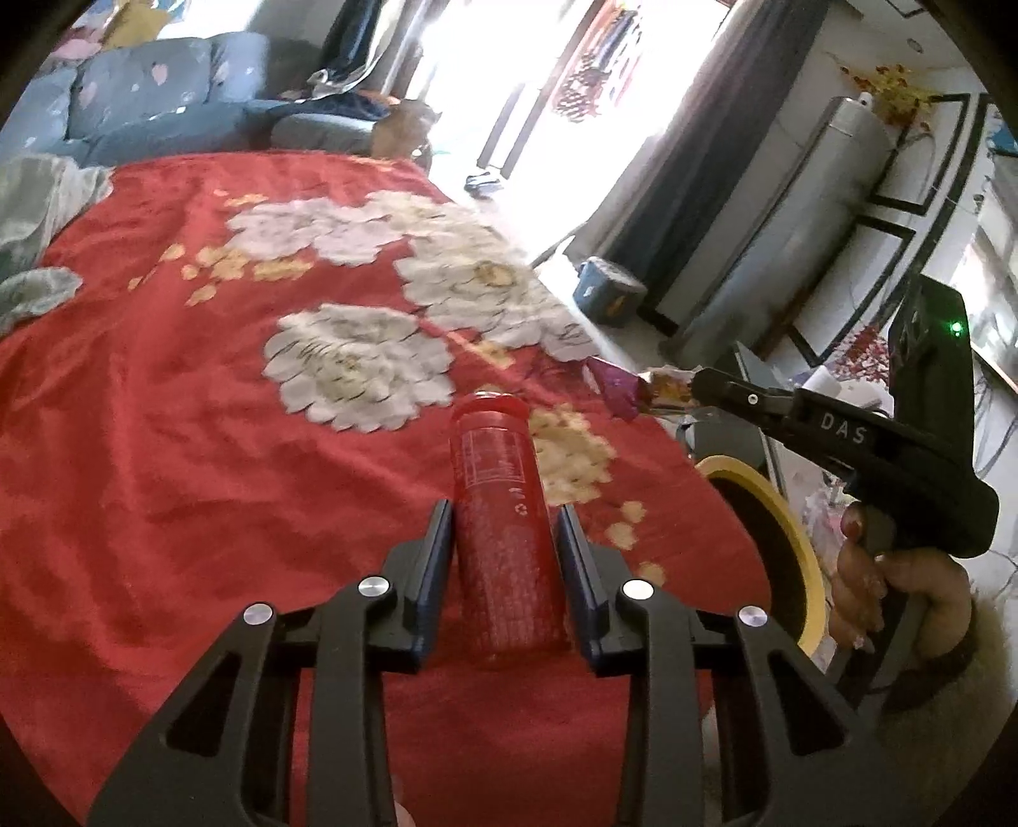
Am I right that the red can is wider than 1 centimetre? yes
